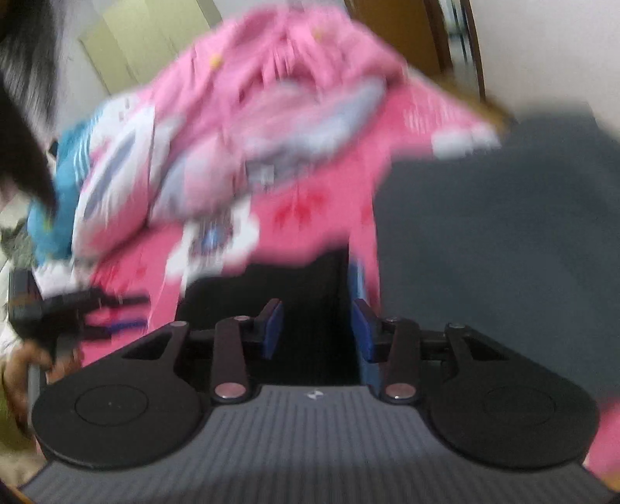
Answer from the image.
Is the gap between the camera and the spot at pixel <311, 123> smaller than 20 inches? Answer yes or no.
No.
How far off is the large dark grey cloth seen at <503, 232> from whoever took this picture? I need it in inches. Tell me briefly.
I'd estimate 5.8 inches.
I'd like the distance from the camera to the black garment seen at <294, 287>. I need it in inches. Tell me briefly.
Around 11.6 inches.
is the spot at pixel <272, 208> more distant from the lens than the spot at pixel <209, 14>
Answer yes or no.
No.
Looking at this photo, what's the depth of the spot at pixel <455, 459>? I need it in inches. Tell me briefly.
1.4 inches from the camera.
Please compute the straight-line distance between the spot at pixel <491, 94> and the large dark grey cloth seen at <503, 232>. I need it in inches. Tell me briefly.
Close to 73.3 inches.
